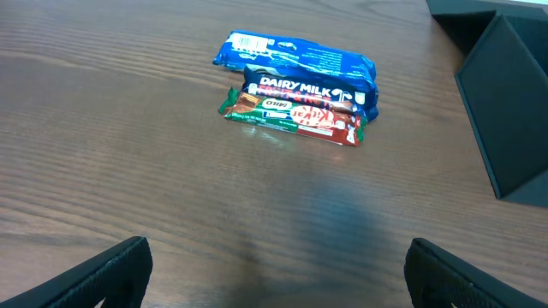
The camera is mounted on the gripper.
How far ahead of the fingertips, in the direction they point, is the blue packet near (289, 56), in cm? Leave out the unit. 23.3
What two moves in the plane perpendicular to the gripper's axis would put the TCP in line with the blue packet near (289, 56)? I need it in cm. 1.4 to the right / 3.6 up
